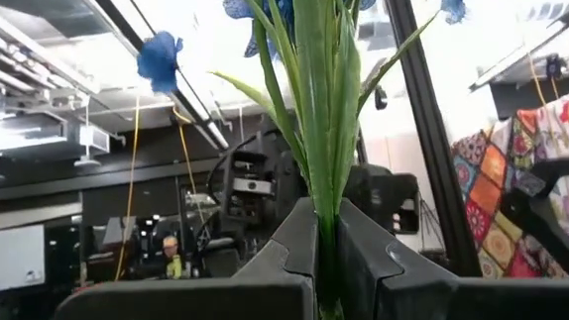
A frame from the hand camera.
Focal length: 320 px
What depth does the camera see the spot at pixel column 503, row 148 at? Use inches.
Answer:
103.2 inches
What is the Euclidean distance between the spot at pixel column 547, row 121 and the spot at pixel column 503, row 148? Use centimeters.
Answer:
47.6 centimeters
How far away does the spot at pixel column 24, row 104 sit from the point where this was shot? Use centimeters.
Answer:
315.9 centimeters
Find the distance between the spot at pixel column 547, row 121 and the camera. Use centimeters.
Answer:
217.8 centimeters
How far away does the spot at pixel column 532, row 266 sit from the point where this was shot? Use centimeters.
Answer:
238.9 centimeters
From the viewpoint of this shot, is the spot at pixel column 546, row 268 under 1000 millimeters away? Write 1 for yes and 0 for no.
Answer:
0
